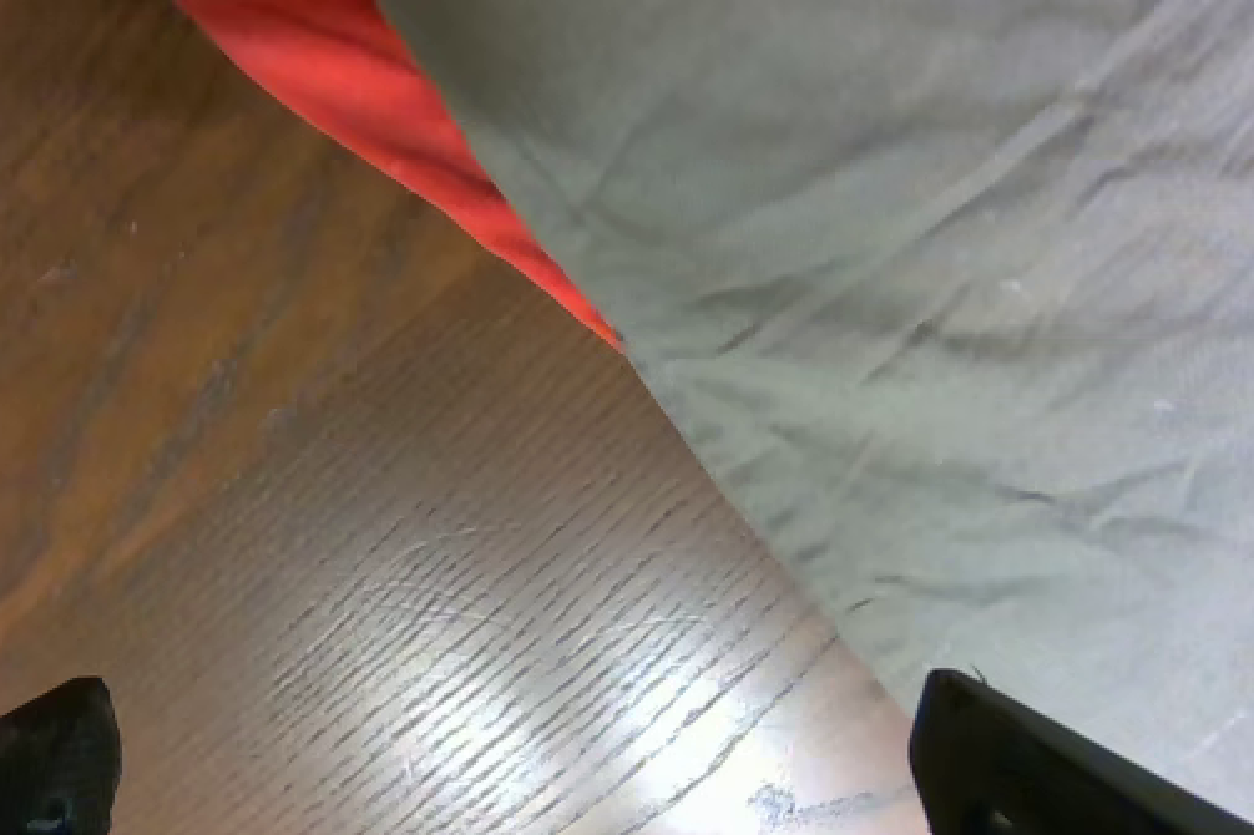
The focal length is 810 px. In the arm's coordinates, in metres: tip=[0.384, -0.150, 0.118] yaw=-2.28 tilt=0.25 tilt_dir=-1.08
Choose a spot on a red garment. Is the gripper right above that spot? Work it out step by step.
Red garment: pixel (320, 48)
Spot straight below the gripper: (467, 484)
Error right in the image ≈ -0.033 m
Error up in the image ≈ 0.106 m
Image right, in the arm's axes = (cos(yaw), sin(yaw)) = (cos(-2.28), sin(-2.28)) = (-0.651, -0.759)
Image up, in the arm's axes = (-sin(yaw), cos(yaw)) = (0.759, -0.651)
Move = error right × image right + error up × image up = -0.033 × (-0.651, -0.759) + 0.106 × (0.759, -0.651) = (0.102, -0.044) m
Target = tip + move = (0.384, -0.150) + (0.102, -0.044) = (0.486, -0.194) m
Length of the move = √(0.102² + (-0.044)²) = 0.111 m
Lined up (within 0.02 m)? 0.111 ≥ 0.02, so no
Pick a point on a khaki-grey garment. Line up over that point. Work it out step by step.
Khaki-grey garment: pixel (923, 220)
Spot straight below the gripper: (467, 484)
Error right in the image ≈ 0.109 m
Error up in the image ≈ 0.070 m
Image right, in the arm's axes = (cos(yaw), sin(yaw)) = (cos(-2.28), sin(-2.28)) = (-0.651, -0.759)
Image up, in the arm's axes = (-sin(yaw), cos(yaw)) = (0.759, -0.651)
Move = error right × image right + error up × image up = 0.109 × (-0.651, -0.759) + 0.070 × (0.759, -0.651) = (-0.018, -0.128) m
Target = tip + move = (0.384, -0.150) + (-0.018, -0.128) = (0.366, -0.278) m
Length of the move = √((-0.018)² + (-0.128)²) = 0.129 m
Already lined up (within 0.02 m)? 0.129 ≥ 0.02, so no
